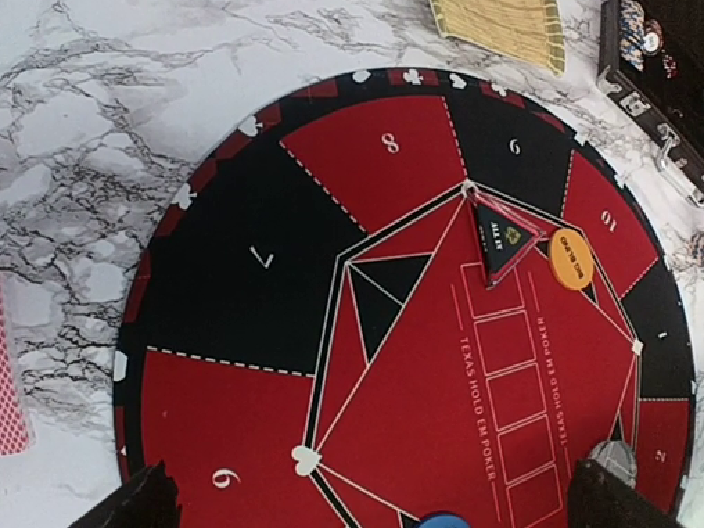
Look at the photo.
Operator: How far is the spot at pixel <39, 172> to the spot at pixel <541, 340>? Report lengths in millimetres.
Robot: ~333 mm
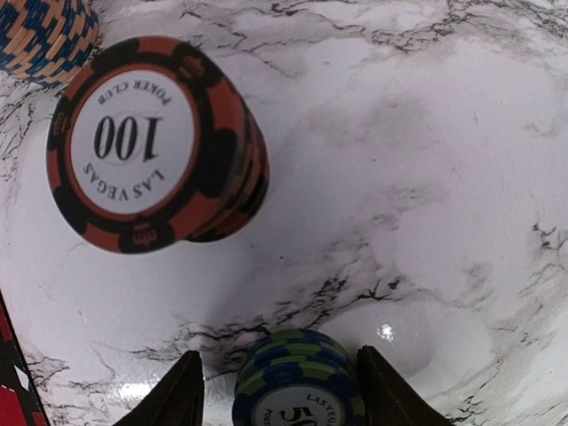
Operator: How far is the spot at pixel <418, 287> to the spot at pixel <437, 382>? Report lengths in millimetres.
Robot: ~43 mm
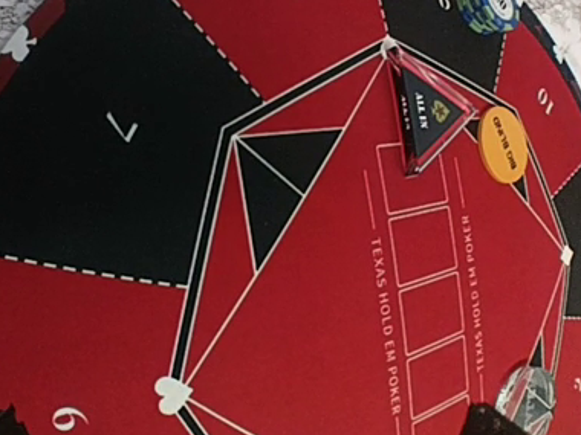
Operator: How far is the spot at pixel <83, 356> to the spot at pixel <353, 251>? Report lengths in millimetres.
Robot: ~131 mm
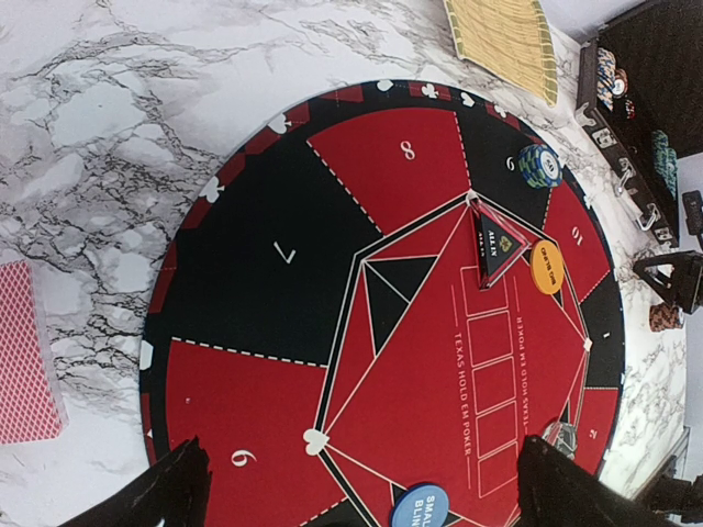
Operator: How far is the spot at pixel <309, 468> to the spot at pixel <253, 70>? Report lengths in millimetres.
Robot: ~249 mm
